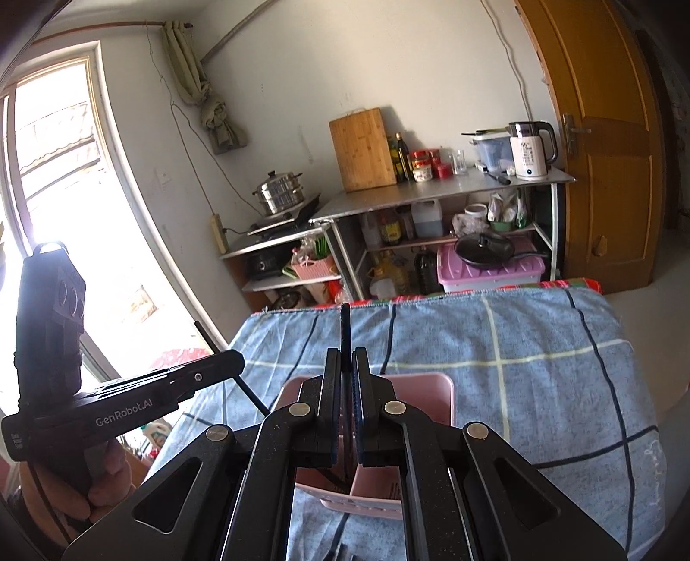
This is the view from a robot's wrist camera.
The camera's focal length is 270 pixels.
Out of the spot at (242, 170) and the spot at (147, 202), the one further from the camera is the spot at (242, 170).
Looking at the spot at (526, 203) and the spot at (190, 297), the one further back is the spot at (190, 297).
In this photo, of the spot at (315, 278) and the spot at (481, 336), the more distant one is the spot at (315, 278).
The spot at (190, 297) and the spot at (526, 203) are 1.91 m apart.
